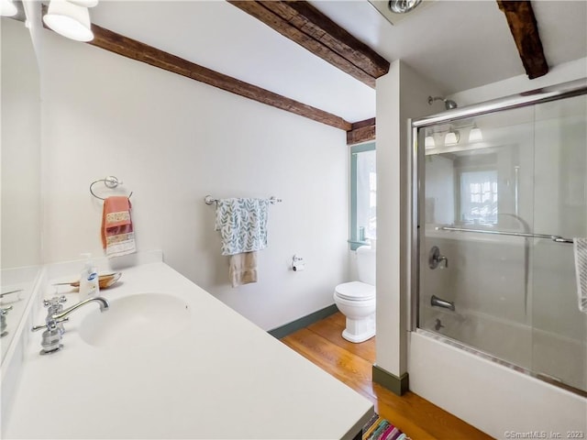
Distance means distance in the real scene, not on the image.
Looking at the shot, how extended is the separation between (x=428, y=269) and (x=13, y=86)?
7.51 ft

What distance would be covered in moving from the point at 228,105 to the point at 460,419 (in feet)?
8.25

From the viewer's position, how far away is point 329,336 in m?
2.29

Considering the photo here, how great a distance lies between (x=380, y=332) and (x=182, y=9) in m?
2.18

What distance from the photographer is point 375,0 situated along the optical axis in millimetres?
1080

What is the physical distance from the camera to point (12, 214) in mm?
813

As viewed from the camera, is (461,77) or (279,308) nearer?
(461,77)

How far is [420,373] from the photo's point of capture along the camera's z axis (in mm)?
1592

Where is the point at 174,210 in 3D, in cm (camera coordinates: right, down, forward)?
(-80, -6, 169)

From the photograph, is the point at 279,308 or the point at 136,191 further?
the point at 279,308

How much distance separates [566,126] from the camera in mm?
1562

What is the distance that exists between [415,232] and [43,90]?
2.22 metres

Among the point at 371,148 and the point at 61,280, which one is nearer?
the point at 61,280

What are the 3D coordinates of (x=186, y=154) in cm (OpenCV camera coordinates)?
(-74, -45, 172)

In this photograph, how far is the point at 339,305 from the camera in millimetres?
2201

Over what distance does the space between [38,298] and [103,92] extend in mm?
1131

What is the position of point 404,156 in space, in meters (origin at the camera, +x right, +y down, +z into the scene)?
(0.72, -0.41, 1.61)

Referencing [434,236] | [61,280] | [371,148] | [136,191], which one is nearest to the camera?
[61,280]

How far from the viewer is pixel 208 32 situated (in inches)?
54.6

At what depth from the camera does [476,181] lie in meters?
1.92

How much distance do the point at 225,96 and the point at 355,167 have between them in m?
1.57

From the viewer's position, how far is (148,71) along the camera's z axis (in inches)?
61.7

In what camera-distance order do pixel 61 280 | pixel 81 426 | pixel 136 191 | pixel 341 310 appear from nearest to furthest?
pixel 81 426, pixel 61 280, pixel 136 191, pixel 341 310
